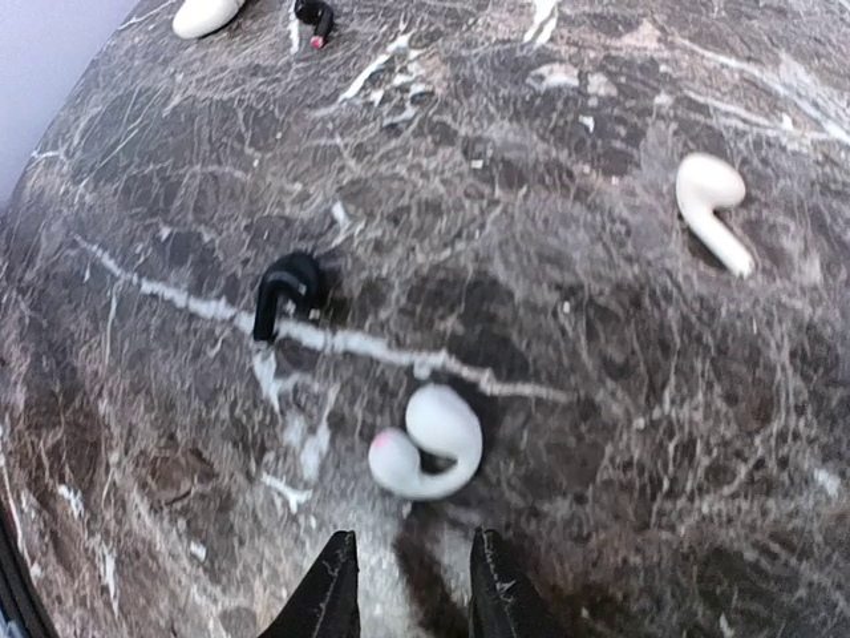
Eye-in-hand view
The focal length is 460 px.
[request] How far does the hand need to go straight ahead to be even with the small white earbud at (199, 19)?
[reply] 8.1 inches.
